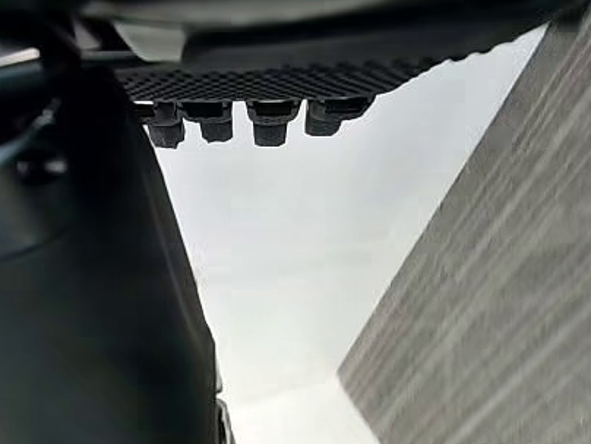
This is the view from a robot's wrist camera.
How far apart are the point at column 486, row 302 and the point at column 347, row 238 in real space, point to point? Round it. about 25 centimeters
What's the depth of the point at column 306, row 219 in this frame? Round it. about 68 centimeters
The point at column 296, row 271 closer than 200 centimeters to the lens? yes
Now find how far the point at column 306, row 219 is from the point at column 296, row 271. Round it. about 12 centimeters
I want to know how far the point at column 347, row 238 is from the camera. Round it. about 78 centimeters
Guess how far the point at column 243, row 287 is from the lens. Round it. about 71 centimeters
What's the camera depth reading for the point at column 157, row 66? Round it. about 6 centimeters
